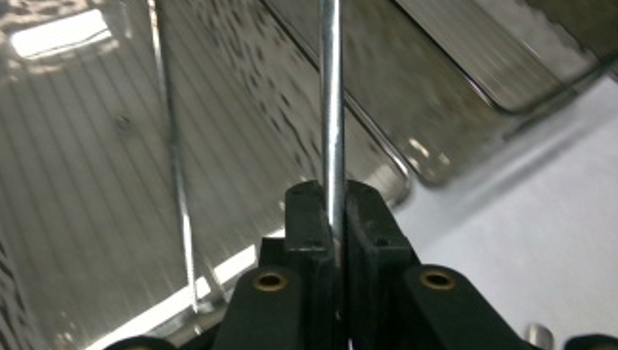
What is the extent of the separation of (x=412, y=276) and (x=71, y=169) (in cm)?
20.2

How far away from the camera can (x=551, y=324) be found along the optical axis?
0.217m

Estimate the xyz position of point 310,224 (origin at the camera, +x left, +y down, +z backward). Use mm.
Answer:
(0, 11, -90)

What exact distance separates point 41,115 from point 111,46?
0.204ft

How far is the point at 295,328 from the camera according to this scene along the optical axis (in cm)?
6.0

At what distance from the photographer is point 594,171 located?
27.2cm

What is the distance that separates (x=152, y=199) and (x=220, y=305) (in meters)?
0.066

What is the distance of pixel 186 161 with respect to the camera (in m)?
0.227

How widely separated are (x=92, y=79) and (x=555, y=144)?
29.5 centimetres

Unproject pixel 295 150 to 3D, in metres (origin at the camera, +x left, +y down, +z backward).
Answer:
(0.008, -0.014, -0.231)

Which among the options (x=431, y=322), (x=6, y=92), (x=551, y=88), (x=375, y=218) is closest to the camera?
(x=431, y=322)

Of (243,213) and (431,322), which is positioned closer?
(431,322)

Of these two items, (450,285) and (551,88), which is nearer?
(450,285)

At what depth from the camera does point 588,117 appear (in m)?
0.294

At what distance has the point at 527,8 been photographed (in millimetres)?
302

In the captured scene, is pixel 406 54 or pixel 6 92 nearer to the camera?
pixel 406 54

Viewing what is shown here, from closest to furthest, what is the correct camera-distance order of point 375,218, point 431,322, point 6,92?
point 431,322
point 375,218
point 6,92

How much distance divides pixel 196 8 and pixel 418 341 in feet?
0.864

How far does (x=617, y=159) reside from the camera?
27.9 cm

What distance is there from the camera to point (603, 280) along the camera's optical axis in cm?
23.5

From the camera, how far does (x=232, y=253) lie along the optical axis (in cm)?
20.6

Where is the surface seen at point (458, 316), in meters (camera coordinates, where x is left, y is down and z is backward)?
(-0.023, 0.021, -0.063)

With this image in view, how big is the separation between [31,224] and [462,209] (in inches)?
9.02
